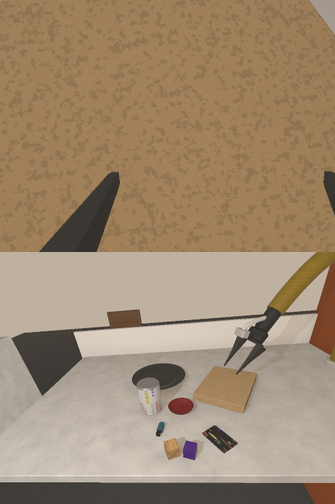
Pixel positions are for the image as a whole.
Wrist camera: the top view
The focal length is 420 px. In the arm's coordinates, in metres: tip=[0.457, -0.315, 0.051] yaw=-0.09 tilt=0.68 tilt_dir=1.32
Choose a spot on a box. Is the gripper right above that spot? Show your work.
Box: pixel (191, 146)
Spot straight below the gripper: (205, 192)
Offset right in the picture ≈ -0.006 m
Offset up in the picture ≈ 0.019 m
Picture right, in the arm's axes = (cos(yaw), sin(yaw)) = (cos(-0.09), sin(-0.09)) = (0.996, -0.090)
Picture up, in the arm's axes = (-sin(yaw), cos(yaw)) = (0.090, 0.996)
Move = offset right · picture right + offset up · picture up = -0.006 · (0.996, -0.090) + 0.019 · (0.090, 0.996) = (-0.004, 0.019) m
Goal = tip + move = (0.457, -0.315) + (-0.004, 0.019) = (0.453, -0.296) m
Length of the move = √((-0.004)² + 0.019²) = 0.019 m
Lined up (within 0.02 m)? 0.019 < 0.02, so yes
